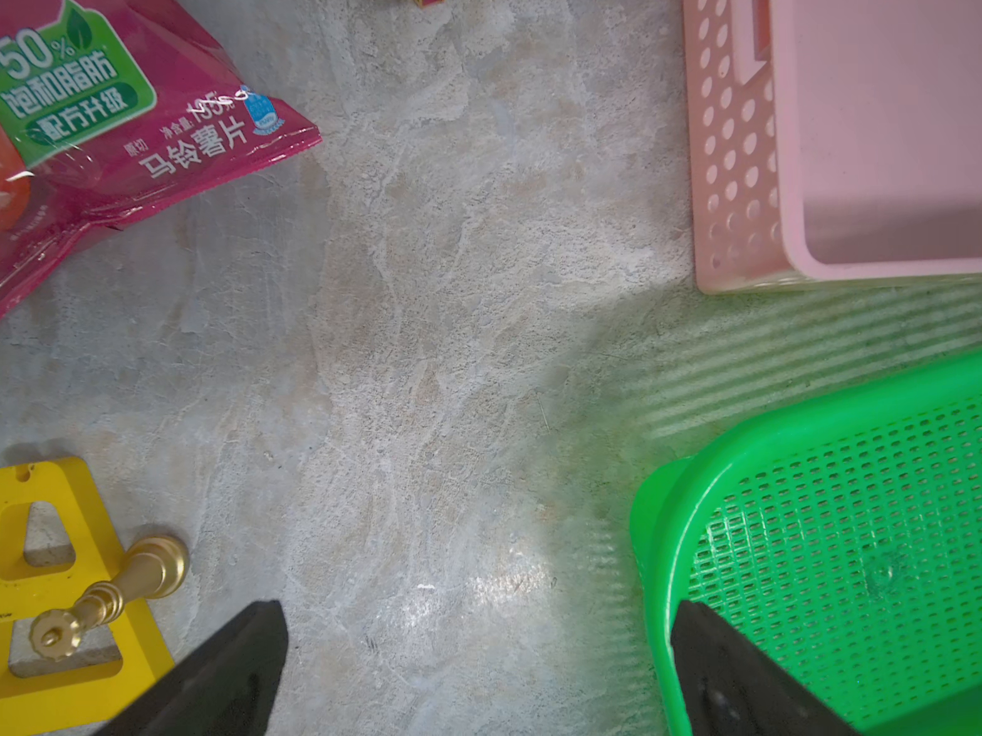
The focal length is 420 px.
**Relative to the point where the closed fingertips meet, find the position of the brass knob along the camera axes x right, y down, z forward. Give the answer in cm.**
(-16.1, 4.0, 11.0)

